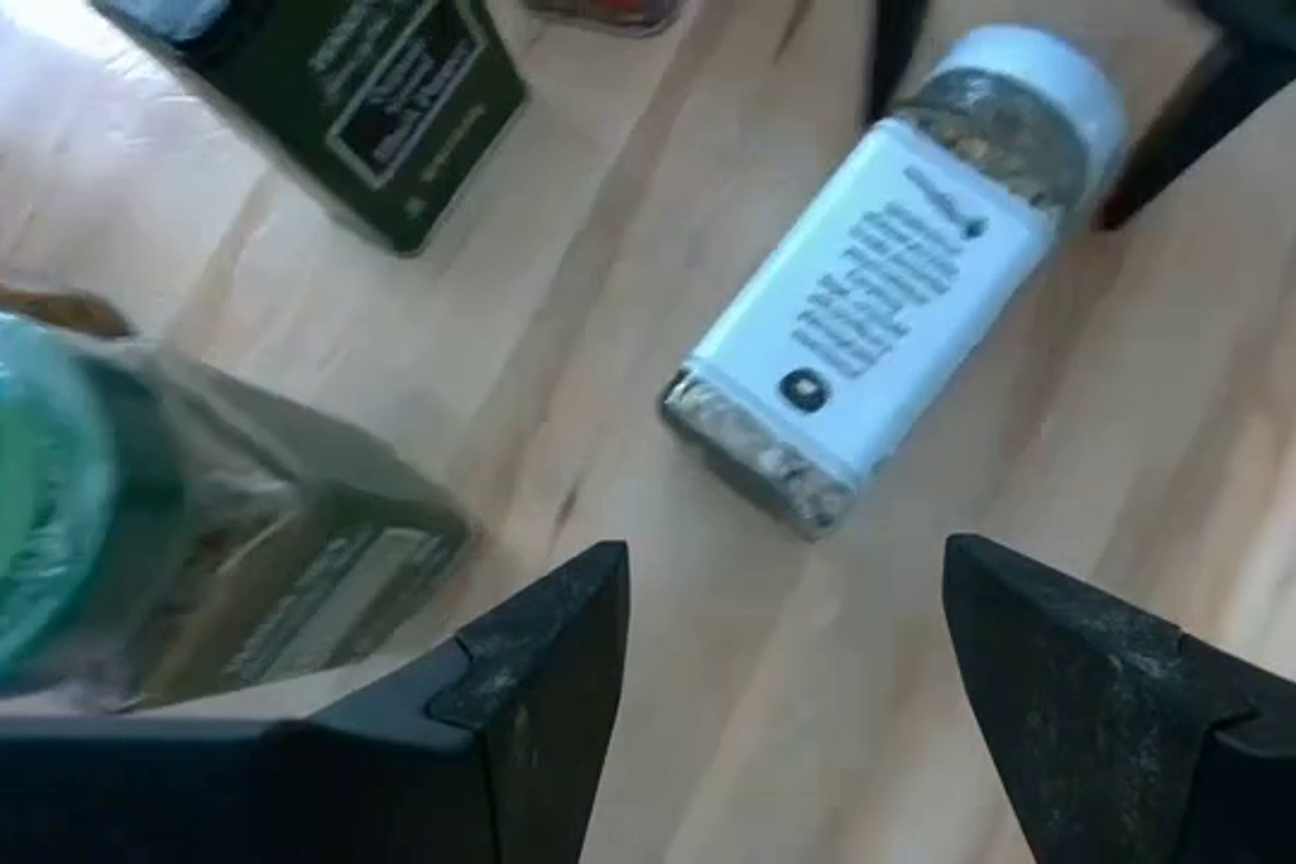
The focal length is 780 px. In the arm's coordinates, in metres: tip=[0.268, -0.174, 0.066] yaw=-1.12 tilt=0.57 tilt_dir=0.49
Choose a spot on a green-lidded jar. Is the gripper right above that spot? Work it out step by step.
Green-lidded jar: at (30, 529)
Going straight down, the gripper lands at: (758, 591)
Gap right in the image ≈ -0.081 m
Gap up in the image ≈ 0.004 m
Image right, in the arm's axes = (cos(yaw), sin(yaw)) = (cos(-1.12), sin(-1.12)) = (0.436, -0.900)
Image up, in the arm's axes = (-sin(yaw), cos(yaw)) = (0.900, 0.436)
Move = gap right · image right + gap up · image up = -0.081 · (0.436, -0.900) + 0.004 · (0.900, 0.436) = (-0.032, 0.075) m
Target = tip + move = (0.268, -0.174) + (-0.032, 0.075) = (0.236, -0.099) m
Length of the move = √((-0.032)² + 0.075²) = 0.082 m
Lined up (within 0.02 m)? 0.082 ≥ 0.02, so no
